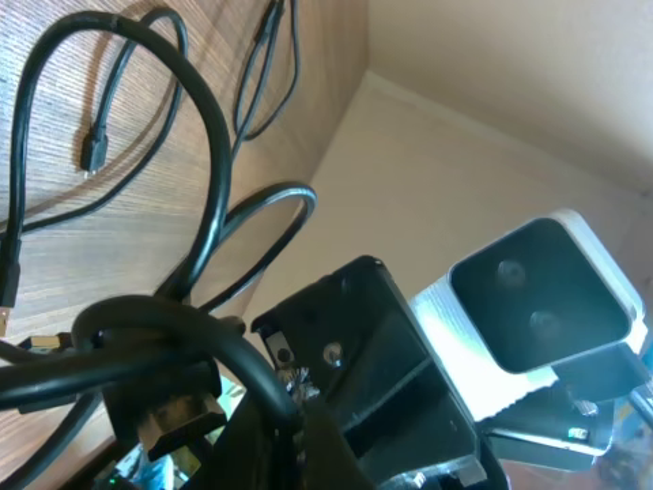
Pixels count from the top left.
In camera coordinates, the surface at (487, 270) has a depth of 15.1 centimetres.
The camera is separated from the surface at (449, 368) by 16.9 centimetres.
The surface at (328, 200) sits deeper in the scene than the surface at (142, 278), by 59.0 centimetres.
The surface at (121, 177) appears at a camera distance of 29.8 centimetres.
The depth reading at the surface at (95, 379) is 7.1 centimetres.
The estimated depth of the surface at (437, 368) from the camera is 15.1 centimetres.
